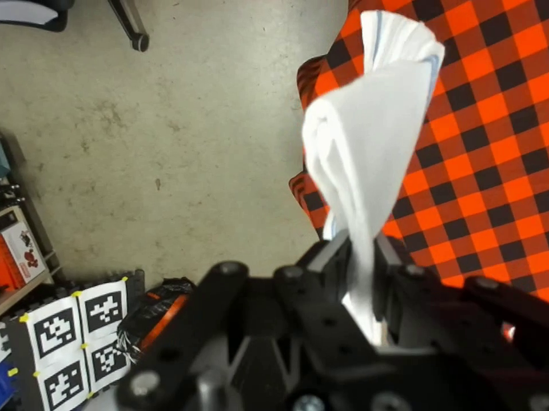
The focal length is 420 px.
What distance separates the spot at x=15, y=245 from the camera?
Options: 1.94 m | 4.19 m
1.94 m
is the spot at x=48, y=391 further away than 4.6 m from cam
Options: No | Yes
No
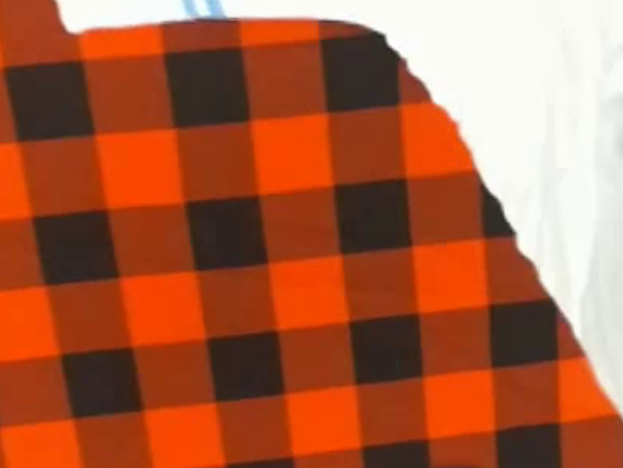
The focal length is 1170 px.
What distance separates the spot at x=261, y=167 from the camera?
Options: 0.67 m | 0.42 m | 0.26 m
0.67 m
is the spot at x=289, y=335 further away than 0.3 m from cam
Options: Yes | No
Yes
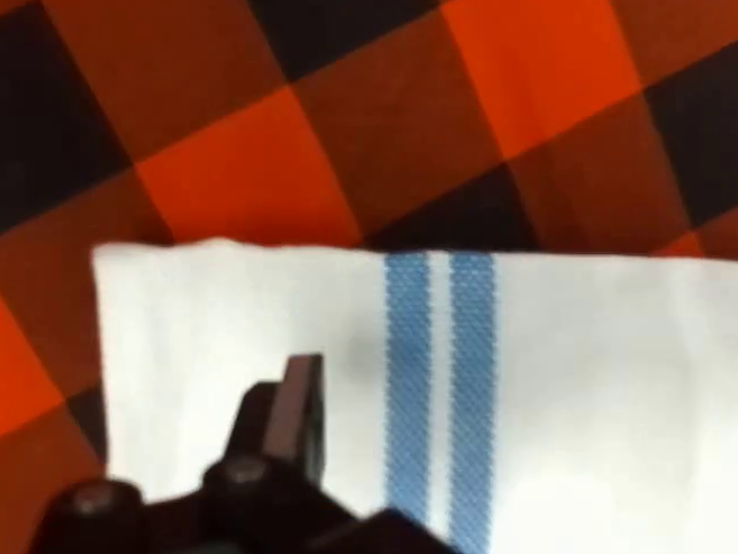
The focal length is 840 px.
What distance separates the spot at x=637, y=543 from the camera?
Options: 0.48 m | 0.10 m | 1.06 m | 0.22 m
0.22 m
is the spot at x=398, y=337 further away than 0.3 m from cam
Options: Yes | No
No
